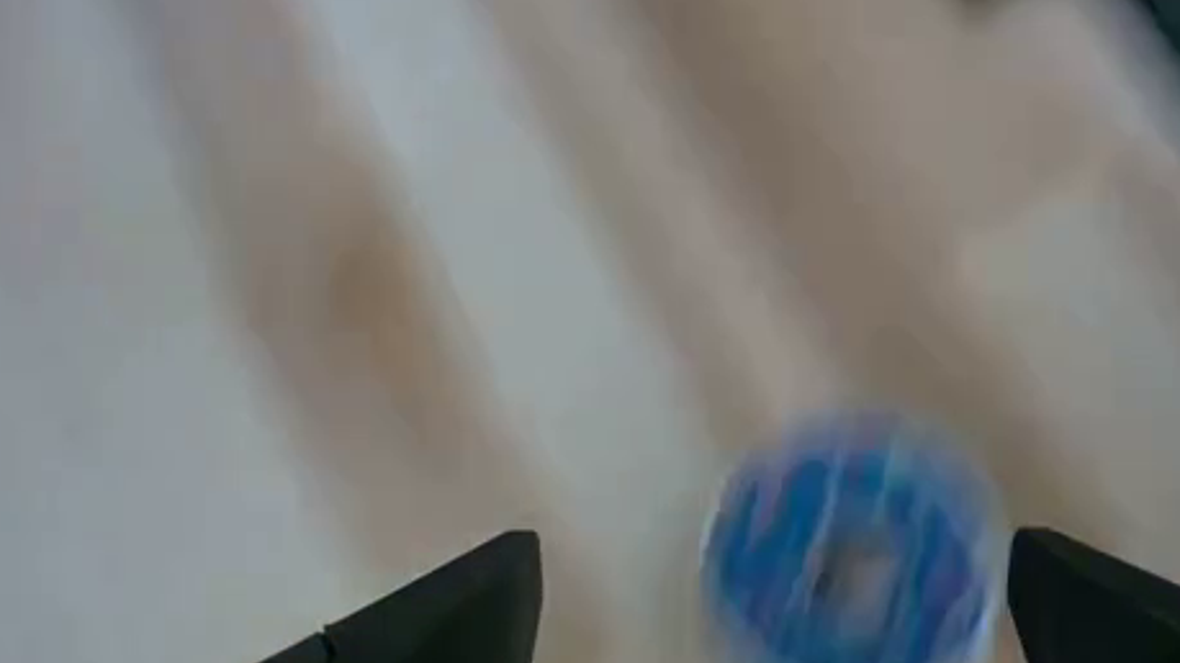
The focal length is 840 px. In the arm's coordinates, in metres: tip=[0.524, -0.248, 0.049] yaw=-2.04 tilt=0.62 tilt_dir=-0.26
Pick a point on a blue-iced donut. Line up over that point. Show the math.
Blue-iced donut: at (849, 569)
Where the gripper would land: (785, 578)
Gap right in the image ≈ 0.009 m
Gap up in the image ≈ 0.001 m
Image right, in the arm's axes = (cos(yaw), sin(yaw)) = (cos(-2.04), sin(-2.04)) = (-0.452, -0.892)
Image up, in the arm's axes = (-sin(yaw), cos(yaw)) = (0.892, -0.452)
Move = gap right × image right + gap up × image up = 0.009 × (-0.452, -0.892) + 0.001 × (0.892, -0.452) = (-0.003, -0.008) m
Target = tip + move = (0.524, -0.248) + (-0.003, -0.008) = (0.521, -0.256) m
Length of the move = √((-0.003)² + (-0.008)²) = 0.009 m
Already lined up (within 0.02 m)? 0.009 < 0.02, so yes
